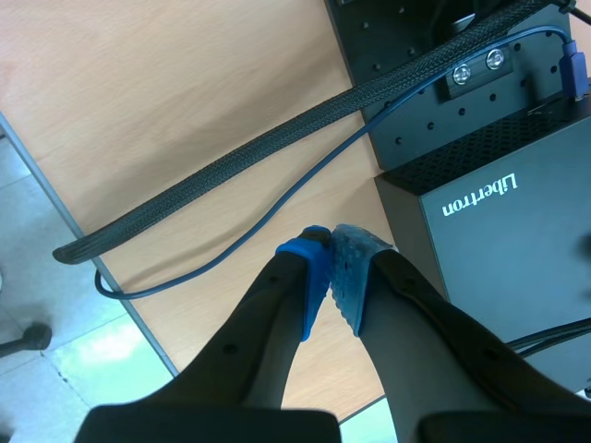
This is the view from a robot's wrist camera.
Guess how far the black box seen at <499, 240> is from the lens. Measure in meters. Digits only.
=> 0.262
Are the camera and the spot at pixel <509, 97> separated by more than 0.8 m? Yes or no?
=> no
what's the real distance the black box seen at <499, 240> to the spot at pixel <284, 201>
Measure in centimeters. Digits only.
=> 16.3
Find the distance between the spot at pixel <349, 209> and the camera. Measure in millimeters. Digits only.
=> 315
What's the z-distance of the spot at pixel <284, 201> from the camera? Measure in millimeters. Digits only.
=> 296
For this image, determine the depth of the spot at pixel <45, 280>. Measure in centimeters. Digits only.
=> 100.8
